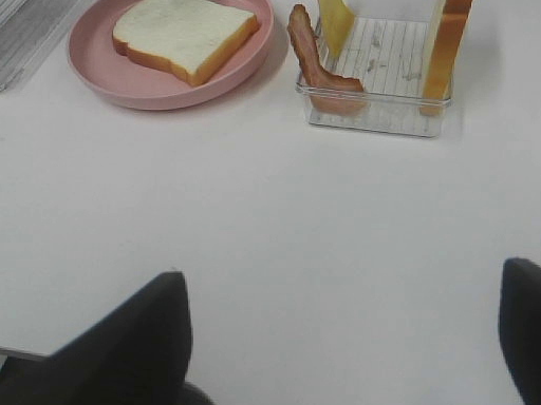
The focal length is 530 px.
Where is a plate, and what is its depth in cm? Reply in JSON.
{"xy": [129, 83], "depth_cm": 51.8}
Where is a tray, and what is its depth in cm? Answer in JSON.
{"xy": [383, 52], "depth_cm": 54.8}
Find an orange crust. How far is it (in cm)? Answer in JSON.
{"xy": [232, 43], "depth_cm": 53.7}
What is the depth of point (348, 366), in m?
0.34
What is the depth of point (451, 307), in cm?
36.7
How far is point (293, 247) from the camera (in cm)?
40.1
